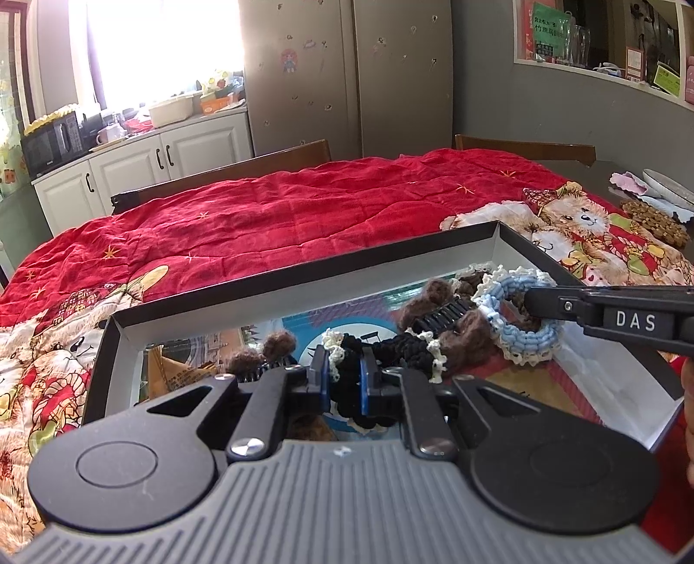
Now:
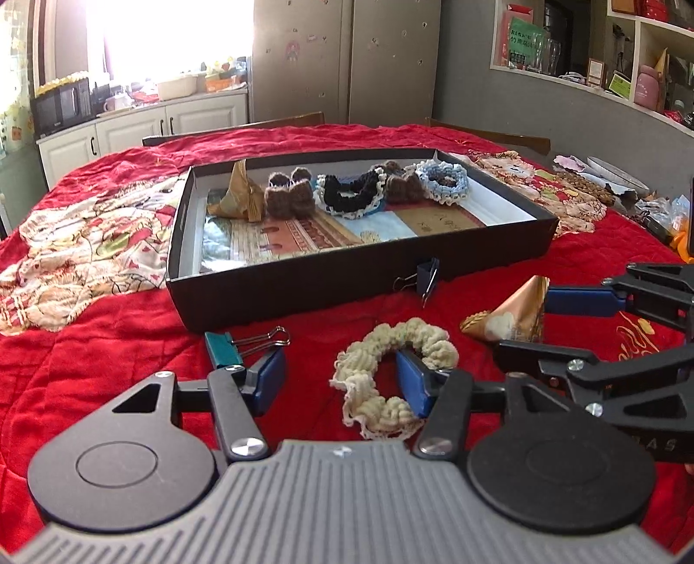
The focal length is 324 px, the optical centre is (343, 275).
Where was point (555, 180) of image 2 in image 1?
[634, 229]
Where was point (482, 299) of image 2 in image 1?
out of view
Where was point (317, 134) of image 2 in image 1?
[318, 183]
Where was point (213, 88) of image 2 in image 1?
[209, 109]
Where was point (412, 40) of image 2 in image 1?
[423, 36]
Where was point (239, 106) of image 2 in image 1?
[239, 126]
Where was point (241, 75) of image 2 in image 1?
[239, 92]
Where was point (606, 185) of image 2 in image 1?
[673, 213]
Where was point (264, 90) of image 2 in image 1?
[262, 109]
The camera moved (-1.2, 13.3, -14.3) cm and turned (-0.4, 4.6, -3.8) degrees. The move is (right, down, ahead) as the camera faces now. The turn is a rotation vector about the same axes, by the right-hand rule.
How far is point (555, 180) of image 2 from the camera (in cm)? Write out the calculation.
Same point in image 1: (634, 229)
Lens distortion: too large to triangulate
Estimated depth ≈ 47.6 cm
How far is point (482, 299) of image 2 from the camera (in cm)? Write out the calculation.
Same point in image 1: out of view, so can't triangulate
Estimated depth ≈ 21.8 cm
